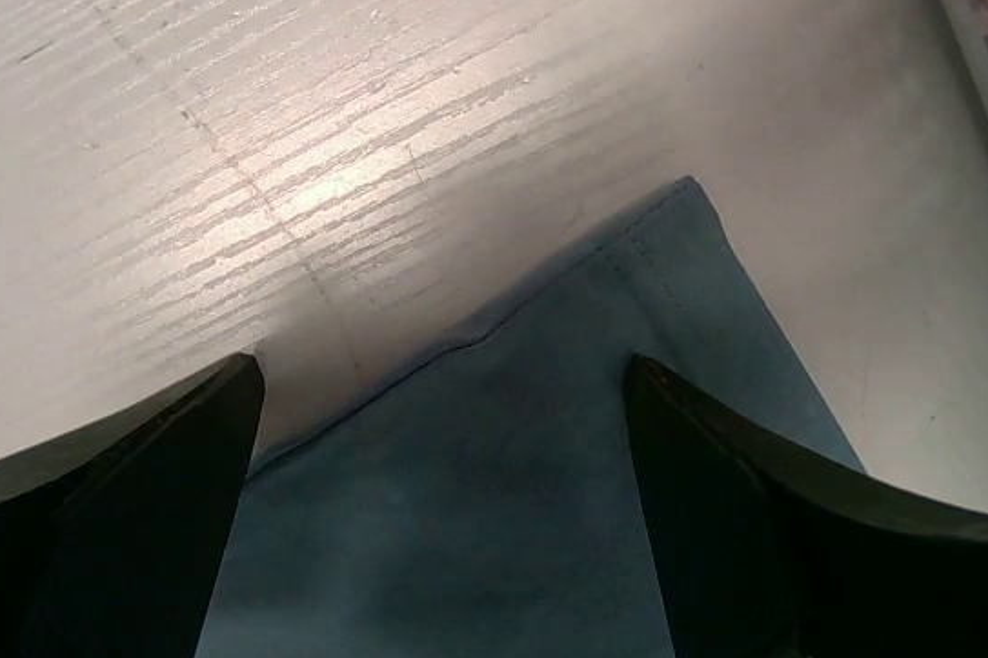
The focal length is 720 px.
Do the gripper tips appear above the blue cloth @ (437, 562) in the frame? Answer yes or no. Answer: yes
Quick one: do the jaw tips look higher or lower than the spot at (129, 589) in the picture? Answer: higher
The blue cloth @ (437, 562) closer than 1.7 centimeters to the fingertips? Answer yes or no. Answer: no
